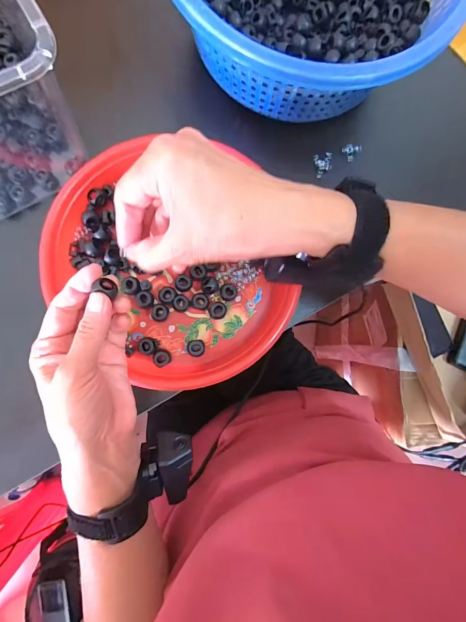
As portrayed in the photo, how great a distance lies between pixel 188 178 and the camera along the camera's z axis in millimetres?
172

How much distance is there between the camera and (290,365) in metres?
0.461

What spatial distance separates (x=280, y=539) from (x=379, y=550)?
0.071 m

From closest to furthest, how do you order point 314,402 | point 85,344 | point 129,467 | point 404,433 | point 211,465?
1. point 85,344
2. point 129,467
3. point 211,465
4. point 314,402
5. point 404,433

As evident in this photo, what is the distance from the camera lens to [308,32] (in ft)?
1.004

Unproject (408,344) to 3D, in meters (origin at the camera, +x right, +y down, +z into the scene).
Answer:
(0.335, 0.064, 0.595)

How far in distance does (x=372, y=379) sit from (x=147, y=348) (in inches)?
24.71

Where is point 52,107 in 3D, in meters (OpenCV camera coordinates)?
(-0.173, -0.195, 0.299)

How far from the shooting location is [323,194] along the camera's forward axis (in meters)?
0.177

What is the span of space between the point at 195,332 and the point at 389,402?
0.503 m

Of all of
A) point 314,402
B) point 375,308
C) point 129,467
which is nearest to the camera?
point 129,467

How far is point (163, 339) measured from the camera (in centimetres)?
31.1

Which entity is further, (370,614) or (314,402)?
(314,402)

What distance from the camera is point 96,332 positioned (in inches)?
8.74

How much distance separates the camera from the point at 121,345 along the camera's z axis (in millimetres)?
269

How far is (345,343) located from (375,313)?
0.580 feet

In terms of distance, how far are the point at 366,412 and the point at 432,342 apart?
12.49 inches

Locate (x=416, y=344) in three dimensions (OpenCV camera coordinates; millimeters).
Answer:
(333, 61, 564)

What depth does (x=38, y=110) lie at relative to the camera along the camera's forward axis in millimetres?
299

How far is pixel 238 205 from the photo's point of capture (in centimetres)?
17.2

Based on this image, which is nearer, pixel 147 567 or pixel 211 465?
pixel 147 567

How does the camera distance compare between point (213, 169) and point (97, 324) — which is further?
point (97, 324)

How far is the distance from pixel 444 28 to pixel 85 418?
0.410 metres
